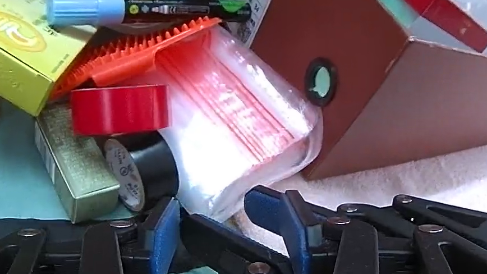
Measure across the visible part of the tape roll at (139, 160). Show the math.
Actual size ≈ 2.8 cm
Opposite edges: (116, 178), (173, 157)
Apparent size = √((173 − 116)² + (178 − 157)²) = 61 px
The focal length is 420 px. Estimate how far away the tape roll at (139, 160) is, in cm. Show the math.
Distance = focal length × actual size / apparent size = 420 × 2.8 / 61 = 19.3 cm
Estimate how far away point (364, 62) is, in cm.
19.5
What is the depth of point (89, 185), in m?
0.176
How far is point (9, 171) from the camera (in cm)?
19.0
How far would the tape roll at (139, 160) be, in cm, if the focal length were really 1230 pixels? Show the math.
Distance = focal length × actual size / apparent size = 1230 × 2.8 / 61 = 56.5 cm
